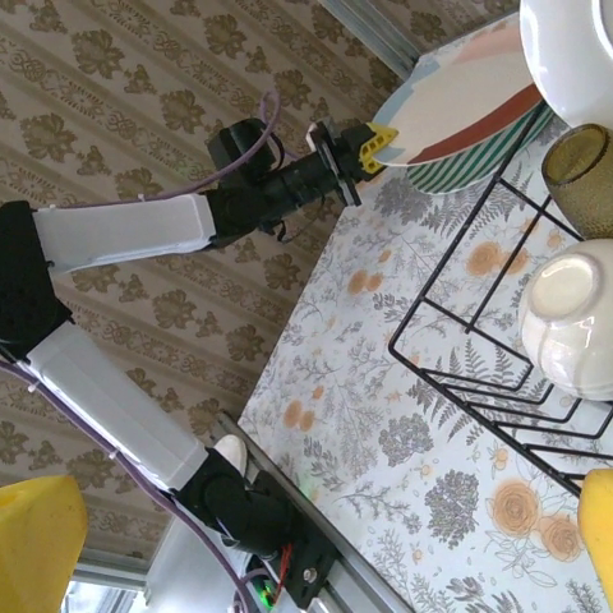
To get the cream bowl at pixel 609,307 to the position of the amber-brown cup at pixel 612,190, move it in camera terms 2.1 centimetres to the right, 7.8 centimetres up and 3.3 centimetres forward.
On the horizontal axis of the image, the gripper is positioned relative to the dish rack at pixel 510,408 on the left.
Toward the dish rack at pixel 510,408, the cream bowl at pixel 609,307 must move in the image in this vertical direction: down.
